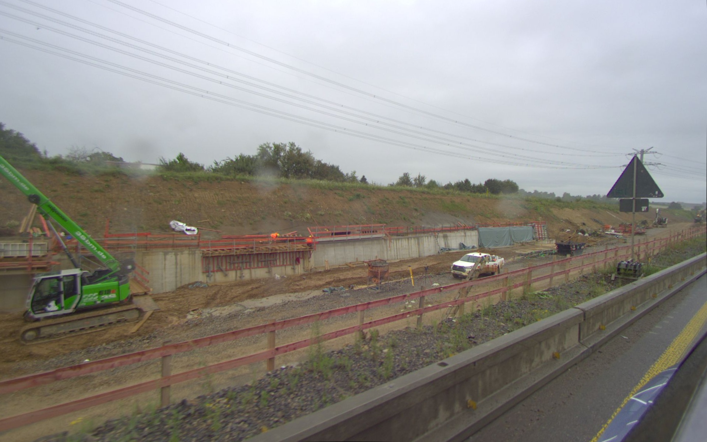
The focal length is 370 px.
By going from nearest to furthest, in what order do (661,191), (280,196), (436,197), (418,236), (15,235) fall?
(661,191) → (15,235) → (280,196) → (418,236) → (436,197)

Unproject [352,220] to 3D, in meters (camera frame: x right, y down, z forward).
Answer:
(0.41, 0.39, 43.71)

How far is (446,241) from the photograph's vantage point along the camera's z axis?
49053mm

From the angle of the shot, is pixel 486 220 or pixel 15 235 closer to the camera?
pixel 15 235

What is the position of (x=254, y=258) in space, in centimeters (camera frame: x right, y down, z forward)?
(-818, 350, 3190)

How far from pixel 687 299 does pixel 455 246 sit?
145ft

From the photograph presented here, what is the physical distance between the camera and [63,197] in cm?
2938

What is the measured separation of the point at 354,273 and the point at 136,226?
18.0m

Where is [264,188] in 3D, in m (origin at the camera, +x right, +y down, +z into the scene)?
(-9.64, -3.15, 41.93)

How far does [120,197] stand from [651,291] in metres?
35.9

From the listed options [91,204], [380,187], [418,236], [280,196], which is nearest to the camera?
[91,204]

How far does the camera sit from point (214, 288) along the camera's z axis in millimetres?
24200

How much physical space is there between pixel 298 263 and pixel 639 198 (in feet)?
93.0

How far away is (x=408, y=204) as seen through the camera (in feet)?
175

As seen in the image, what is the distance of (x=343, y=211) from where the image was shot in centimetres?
4432

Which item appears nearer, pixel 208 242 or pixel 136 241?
pixel 136 241

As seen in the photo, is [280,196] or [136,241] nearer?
[136,241]

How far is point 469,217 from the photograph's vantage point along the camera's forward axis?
5906cm

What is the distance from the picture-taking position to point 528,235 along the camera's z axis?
64.7 metres

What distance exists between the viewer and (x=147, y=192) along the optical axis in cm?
3377

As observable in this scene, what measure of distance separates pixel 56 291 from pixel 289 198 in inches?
1051

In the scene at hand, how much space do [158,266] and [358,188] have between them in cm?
2962

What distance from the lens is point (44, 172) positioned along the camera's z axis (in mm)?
31206
